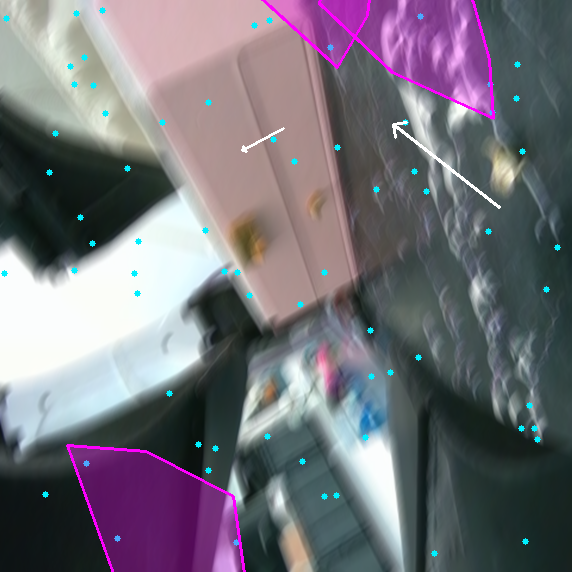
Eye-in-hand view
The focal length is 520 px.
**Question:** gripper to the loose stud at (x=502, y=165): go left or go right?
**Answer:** right

